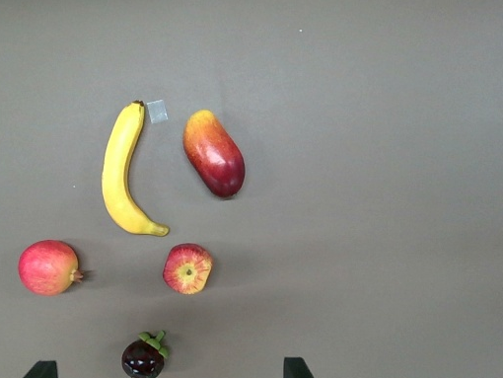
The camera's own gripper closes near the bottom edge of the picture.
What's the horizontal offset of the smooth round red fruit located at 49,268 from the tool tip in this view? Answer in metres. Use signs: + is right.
-0.188
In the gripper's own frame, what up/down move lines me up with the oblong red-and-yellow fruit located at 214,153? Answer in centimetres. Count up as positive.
12.3
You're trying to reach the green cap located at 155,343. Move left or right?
left
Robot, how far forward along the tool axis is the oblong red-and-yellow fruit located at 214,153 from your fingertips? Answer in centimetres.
34.5
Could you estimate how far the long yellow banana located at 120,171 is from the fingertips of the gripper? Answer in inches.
15.5
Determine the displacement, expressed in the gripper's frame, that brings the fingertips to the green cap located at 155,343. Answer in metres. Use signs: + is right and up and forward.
-0.051, -0.146, 0.377
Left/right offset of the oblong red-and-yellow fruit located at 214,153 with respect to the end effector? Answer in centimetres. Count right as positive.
3.2
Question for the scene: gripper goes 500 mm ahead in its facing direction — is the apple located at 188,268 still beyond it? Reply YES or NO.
NO
